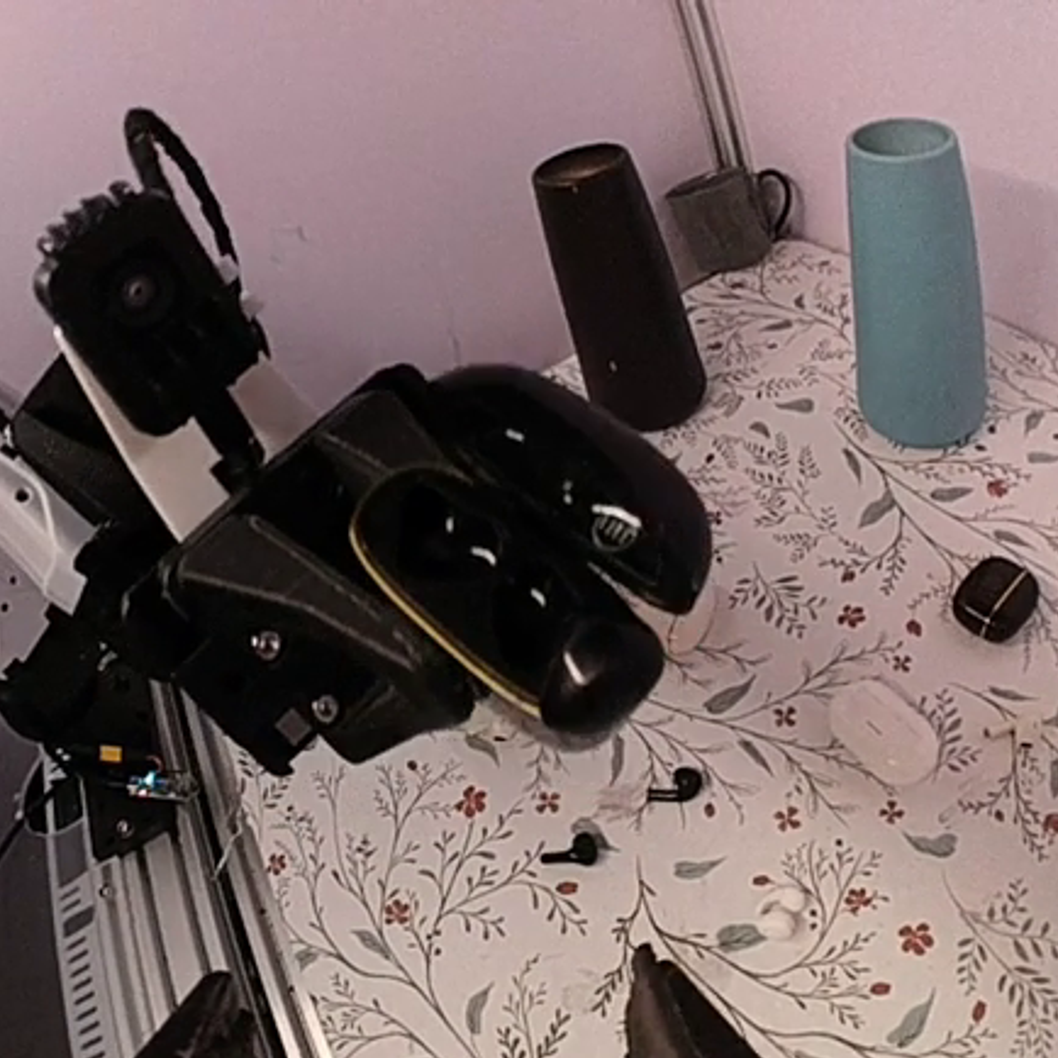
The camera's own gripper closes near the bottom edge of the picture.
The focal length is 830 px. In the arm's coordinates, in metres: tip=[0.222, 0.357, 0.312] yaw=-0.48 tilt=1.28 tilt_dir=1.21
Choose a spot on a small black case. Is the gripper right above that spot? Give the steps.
Small black case: at (990, 598)
Spot straight below the gripper: below the image
Error right in the image ≈ 0.224 m
Error up in the image ≈ 0.241 m
Image right, in the arm's axes = (cos(yaw), sin(yaw)) = (cos(-0.48), sin(-0.48)) = (0.887, -0.462)
Image up, in the arm's axes = (-sin(yaw), cos(yaw)) = (0.462, 0.887)
Move = error right · image right + error up · image up = 0.224 · (0.887, -0.462) + 0.241 · (0.462, 0.887) = (0.310, 0.110) m
Target = tip + move = (0.222, 0.357) + (0.310, 0.110) = (0.532, 0.467) m
Distance to move = √(0.310² + 0.110²) = 0.329 m
Lined up (within 0.02 m)? 0.329 ≥ 0.02, so no
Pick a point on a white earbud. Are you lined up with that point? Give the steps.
White earbud: at (778, 910)
Spot straight below the gripper: below the image
Error right in the image ≈ 0.058 m
Error up in the image ≈ 0.115 m
Image right, in the arm's axes = (cos(yaw), sin(yaw)) = (cos(-0.48), sin(-0.48)) = (0.887, -0.462)
Image up, in the arm's axes = (-sin(yaw), cos(yaw)) = (0.462, 0.887)
Move = error right · image right + error up · image up = 0.058 · (0.887, -0.462) + 0.115 · (0.462, 0.887) = (0.105, 0.075) m
Target = tip + move = (0.222, 0.357) + (0.105, 0.075) = (0.327, 0.432) m
Distance to move = √(0.105² + 0.075²) = 0.129 m
Lined up (within 0.02 m)? 0.129 ≥ 0.02, so no
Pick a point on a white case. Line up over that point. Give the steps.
White case: at (886, 727)
Spot straight below the gripper: below the image
Error right in the image ≈ 0.135 m
Error up in the image ≈ 0.184 m
Image right, in the arm's axes = (cos(yaw), sin(yaw)) = (cos(-0.48), sin(-0.48)) = (0.887, -0.462)
Image up, in the arm's axes = (-sin(yaw), cos(yaw)) = (0.462, 0.887)
Move = error right · image right + error up · image up = 0.135 · (0.887, -0.462) + 0.184 · (0.462, 0.887) = (0.205, 0.101) m
Target = tip + move = (0.222, 0.357) + (0.205, 0.101) = (0.427, 0.458) m
Distance to move = √(0.205² + 0.101²) = 0.229 m
Lined up already (within 0.02 m)? 0.229 ≥ 0.02, so no
